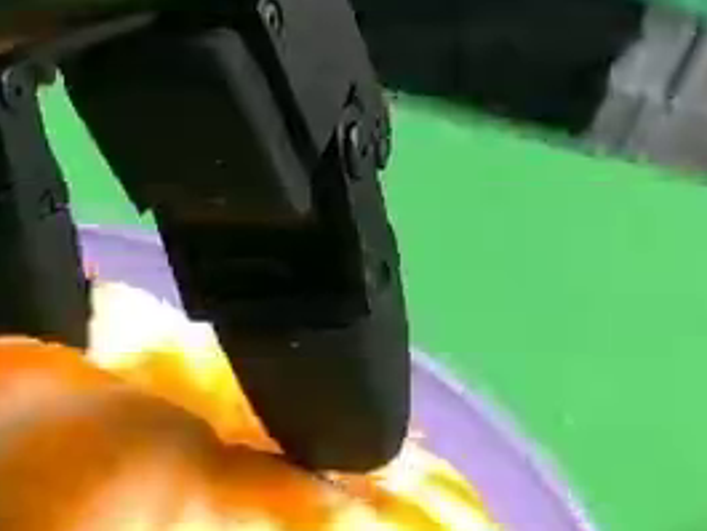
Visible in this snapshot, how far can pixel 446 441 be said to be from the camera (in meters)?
0.250

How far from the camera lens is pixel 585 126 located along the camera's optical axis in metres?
0.957

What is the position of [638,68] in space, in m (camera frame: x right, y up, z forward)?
(0.243, 0.170, 0.935)

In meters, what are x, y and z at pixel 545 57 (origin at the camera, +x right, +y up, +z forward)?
(0.161, 0.177, 0.916)

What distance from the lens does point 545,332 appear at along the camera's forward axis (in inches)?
14.12

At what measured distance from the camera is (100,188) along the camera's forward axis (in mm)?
340

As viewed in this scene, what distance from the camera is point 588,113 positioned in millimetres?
951

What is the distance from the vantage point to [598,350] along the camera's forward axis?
0.360m

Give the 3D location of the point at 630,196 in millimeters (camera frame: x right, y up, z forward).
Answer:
(130, 33, 517)

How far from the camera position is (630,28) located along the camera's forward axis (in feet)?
3.003

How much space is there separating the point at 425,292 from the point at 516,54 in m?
0.597

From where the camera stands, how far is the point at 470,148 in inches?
19.70

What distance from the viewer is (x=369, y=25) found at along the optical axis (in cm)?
86.6
